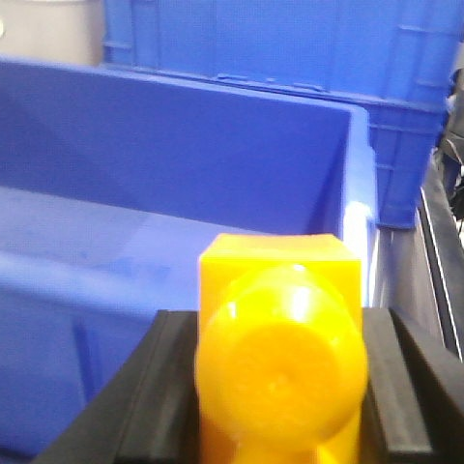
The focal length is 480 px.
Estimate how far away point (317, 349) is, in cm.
7.5
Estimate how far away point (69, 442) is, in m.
0.07
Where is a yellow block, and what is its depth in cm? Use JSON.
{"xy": [281, 372], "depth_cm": 7.6}
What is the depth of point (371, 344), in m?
0.10
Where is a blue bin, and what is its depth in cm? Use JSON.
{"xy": [107, 174], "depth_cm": 58.1}
